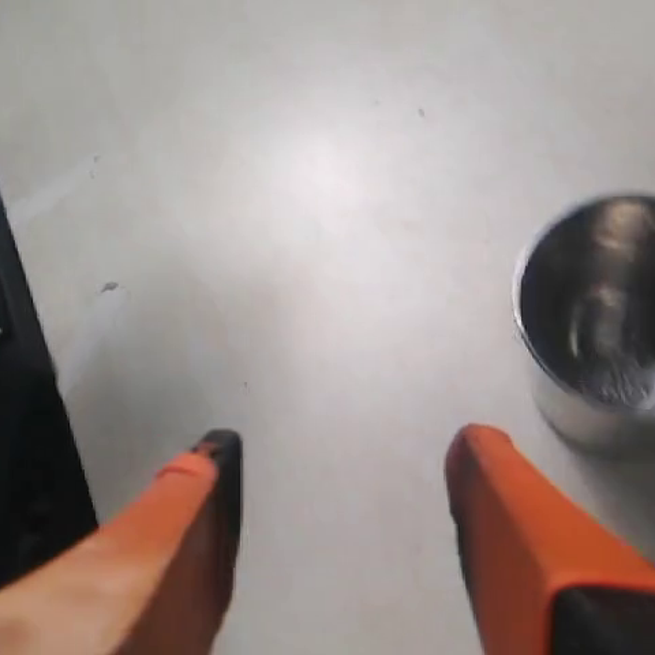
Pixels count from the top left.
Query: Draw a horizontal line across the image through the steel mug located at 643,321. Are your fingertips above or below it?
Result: below
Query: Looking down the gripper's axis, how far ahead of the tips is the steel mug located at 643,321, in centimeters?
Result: roughly 17.9 centimeters
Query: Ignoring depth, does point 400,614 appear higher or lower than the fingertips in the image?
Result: lower
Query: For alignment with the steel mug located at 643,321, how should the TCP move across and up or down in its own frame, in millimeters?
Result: right 132 millimeters, then down 44 millimeters
